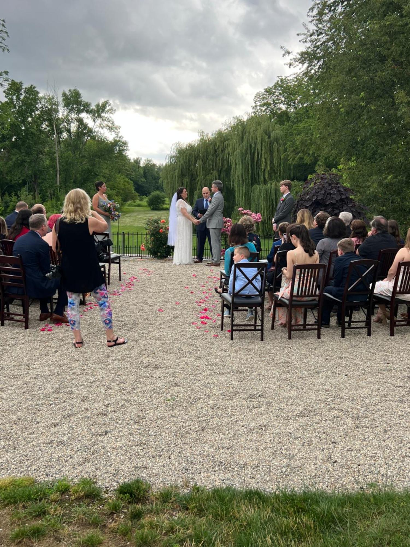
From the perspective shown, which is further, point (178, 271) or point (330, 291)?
point (178, 271)

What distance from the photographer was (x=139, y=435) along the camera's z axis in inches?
155

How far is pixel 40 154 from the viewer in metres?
46.5

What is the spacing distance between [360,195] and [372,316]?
696 cm

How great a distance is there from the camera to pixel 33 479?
3.27 meters

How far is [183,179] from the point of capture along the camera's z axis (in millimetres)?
24750

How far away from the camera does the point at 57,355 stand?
19.7 feet

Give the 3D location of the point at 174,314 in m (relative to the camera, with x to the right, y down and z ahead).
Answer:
(-0.55, 0.75, 8.25)

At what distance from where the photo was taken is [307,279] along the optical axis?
6598 millimetres

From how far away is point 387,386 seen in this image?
197 inches

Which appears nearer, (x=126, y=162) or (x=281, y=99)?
(x=281, y=99)

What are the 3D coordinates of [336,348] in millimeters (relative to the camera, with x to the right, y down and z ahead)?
(1842, 1051, 6375)

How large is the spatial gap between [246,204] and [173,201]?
33.3ft

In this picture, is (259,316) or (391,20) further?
(391,20)

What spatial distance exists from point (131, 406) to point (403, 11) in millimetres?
13072

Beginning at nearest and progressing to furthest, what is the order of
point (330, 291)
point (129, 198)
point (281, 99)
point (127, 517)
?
1. point (127, 517)
2. point (330, 291)
3. point (281, 99)
4. point (129, 198)

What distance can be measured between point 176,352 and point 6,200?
38.5m

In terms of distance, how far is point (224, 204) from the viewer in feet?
83.5

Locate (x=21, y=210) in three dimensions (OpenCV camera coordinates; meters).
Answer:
(-3.34, -1.14, 8.25)

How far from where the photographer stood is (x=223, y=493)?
9.99 ft

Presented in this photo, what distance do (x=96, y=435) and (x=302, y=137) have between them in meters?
24.2

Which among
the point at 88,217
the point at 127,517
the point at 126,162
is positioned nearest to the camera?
the point at 127,517

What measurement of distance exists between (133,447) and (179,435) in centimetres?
42
